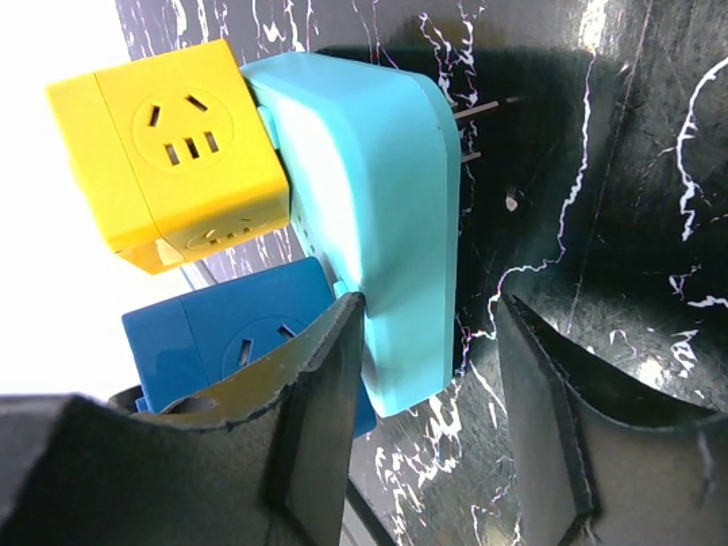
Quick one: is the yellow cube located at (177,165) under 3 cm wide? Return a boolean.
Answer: false
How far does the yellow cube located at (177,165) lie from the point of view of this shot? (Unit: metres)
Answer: That's 0.166 m.
